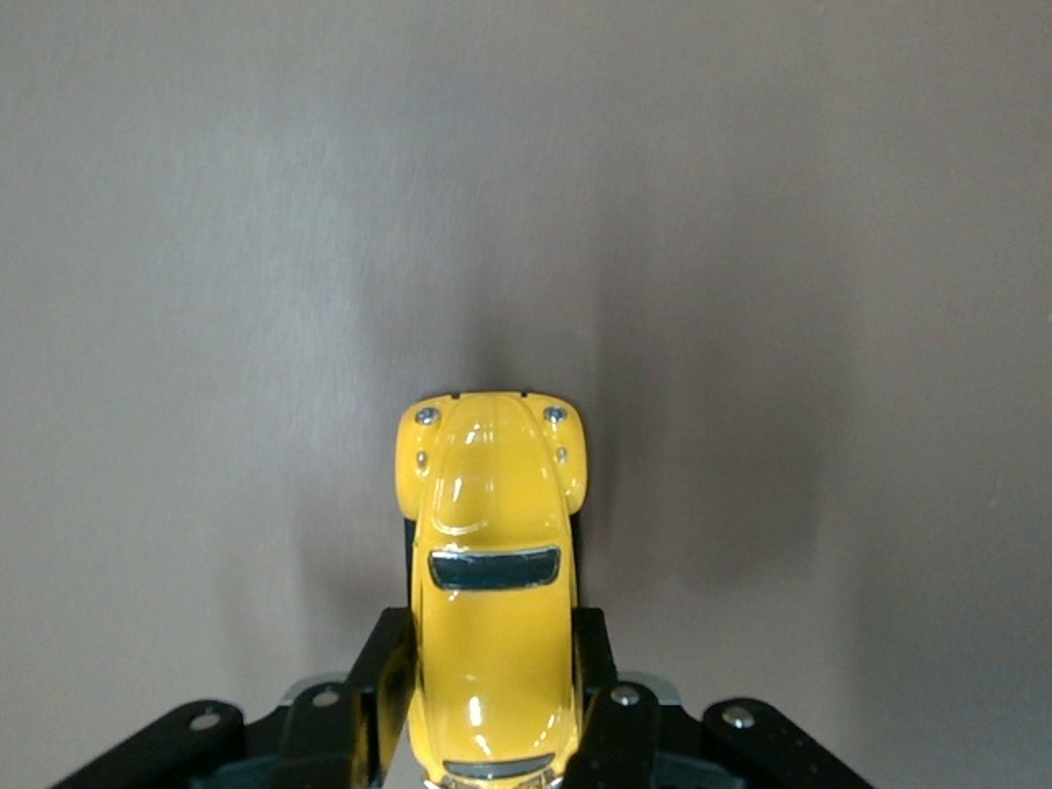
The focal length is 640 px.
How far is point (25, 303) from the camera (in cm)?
16.0
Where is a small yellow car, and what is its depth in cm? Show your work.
Position in the image: (490, 464)
Edges: (410, 590), (576, 590)
Size in the image = 576 − 410 = 166 px
Physical size ≈ 3.8 cm
Distance = focal length × physical size / size in the image = 640 × 3.8 / 166 = 14.7 cm
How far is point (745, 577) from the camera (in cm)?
17.9
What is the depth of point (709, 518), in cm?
17.7
